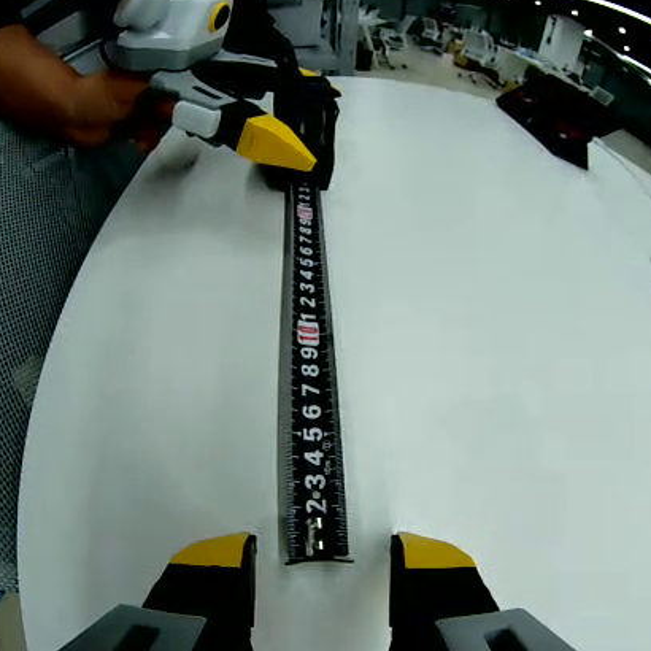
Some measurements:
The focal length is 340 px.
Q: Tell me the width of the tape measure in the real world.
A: 2.3 centimetres.
